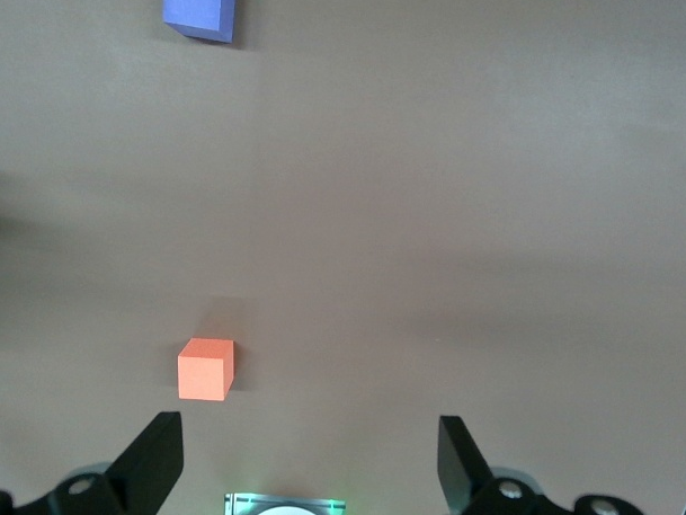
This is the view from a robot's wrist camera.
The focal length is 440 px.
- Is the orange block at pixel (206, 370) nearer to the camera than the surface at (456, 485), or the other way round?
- the surface at (456, 485)
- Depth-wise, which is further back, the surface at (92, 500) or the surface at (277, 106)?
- the surface at (277, 106)
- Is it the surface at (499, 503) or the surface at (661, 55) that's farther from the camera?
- the surface at (661, 55)
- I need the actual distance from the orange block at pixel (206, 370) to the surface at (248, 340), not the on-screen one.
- 74 millimetres
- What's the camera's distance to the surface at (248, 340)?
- 623 millimetres
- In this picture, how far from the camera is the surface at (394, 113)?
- 548 millimetres
